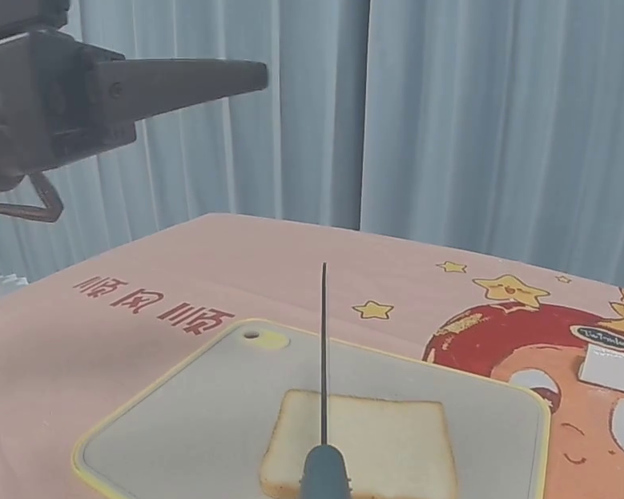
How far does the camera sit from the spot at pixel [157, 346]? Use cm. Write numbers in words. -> thirty-two centimetres
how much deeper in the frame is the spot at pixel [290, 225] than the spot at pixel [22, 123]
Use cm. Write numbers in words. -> fifty-one centimetres
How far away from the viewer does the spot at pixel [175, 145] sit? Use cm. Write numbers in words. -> one hundred forty-seven centimetres
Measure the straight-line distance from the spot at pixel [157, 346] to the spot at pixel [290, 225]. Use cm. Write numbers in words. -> thirty-five centimetres
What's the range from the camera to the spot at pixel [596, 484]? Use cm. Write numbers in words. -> seventeen centimetres
